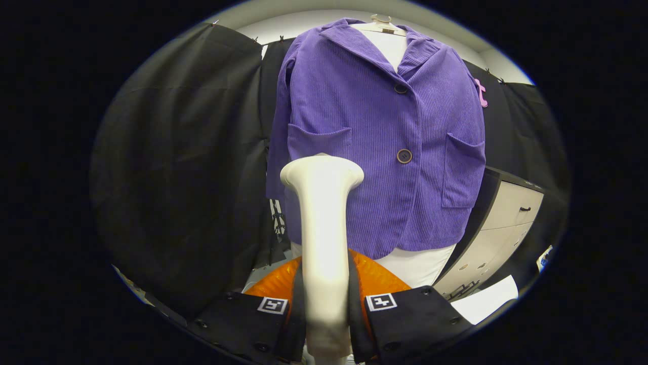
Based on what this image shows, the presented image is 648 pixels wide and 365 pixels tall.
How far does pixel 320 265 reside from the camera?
3.89 inches

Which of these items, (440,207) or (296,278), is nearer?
(296,278)

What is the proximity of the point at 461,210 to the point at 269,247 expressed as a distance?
125.9 centimetres

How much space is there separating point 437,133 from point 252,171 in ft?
3.08

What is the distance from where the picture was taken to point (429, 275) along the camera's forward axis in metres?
0.28

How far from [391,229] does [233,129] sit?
2.851 ft

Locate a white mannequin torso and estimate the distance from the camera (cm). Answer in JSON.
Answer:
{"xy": [420, 266], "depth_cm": 27.1}

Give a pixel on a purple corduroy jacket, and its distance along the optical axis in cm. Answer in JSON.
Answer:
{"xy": [374, 142], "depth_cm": 23.1}

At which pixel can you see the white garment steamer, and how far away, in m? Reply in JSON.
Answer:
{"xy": [322, 218], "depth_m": 0.123}

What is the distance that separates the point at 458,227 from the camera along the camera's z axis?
245mm

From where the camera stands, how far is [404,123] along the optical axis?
211 mm

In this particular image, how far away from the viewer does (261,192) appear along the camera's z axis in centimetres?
100.9

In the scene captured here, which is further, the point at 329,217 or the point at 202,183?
the point at 202,183

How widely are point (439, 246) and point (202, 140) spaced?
2.980 ft

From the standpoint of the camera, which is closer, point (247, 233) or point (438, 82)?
point (438, 82)

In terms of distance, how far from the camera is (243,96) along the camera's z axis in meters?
0.71

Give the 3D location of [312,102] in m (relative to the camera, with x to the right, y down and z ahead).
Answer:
(-0.026, -0.158, 0.229)

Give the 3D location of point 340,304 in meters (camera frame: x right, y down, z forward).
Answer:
(0.008, 0.081, 0.077)

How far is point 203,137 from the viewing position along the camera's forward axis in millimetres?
548

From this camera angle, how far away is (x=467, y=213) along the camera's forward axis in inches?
9.41
